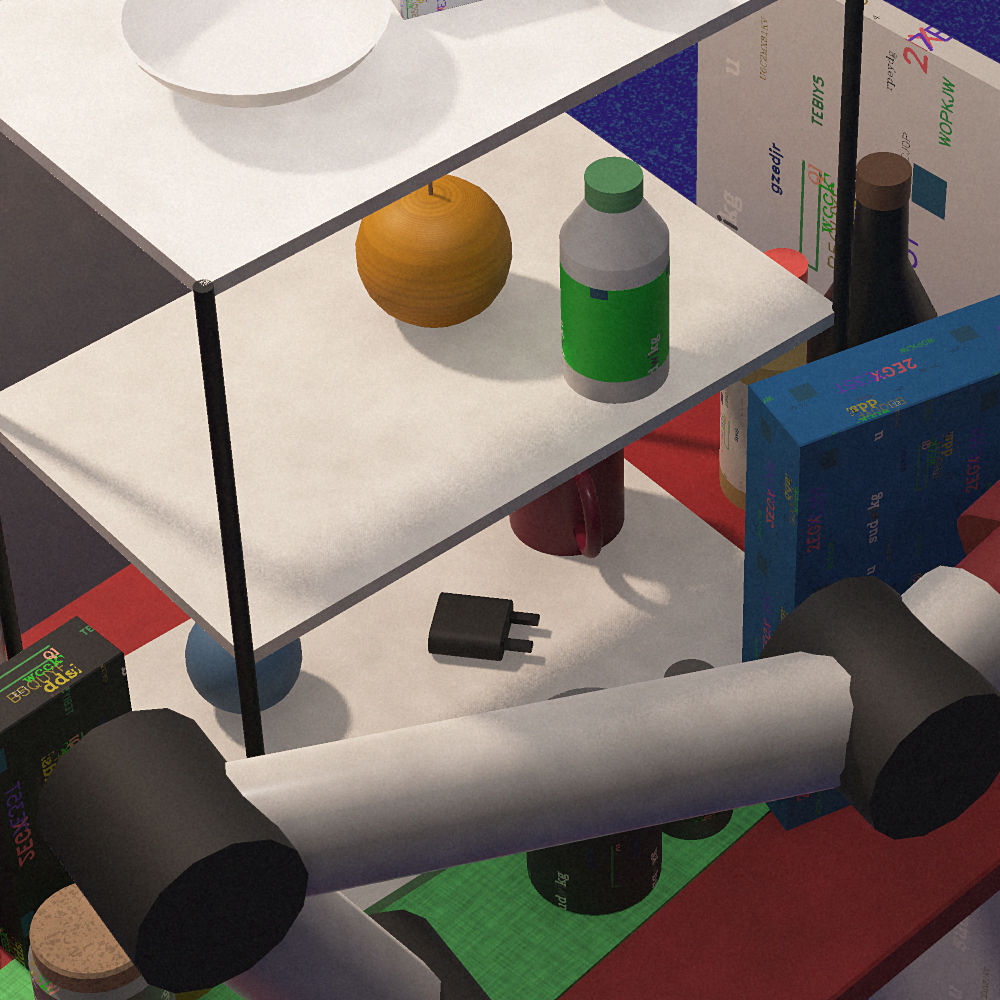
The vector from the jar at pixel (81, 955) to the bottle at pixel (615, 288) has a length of 1.4 ft.
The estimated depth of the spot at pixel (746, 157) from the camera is 7.8 ft.
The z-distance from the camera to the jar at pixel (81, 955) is 5.9 ft.
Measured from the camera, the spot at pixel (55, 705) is 6.1 ft away.
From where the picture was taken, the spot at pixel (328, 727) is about 6.8 ft away.
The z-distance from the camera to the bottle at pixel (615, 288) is 6.1 ft.
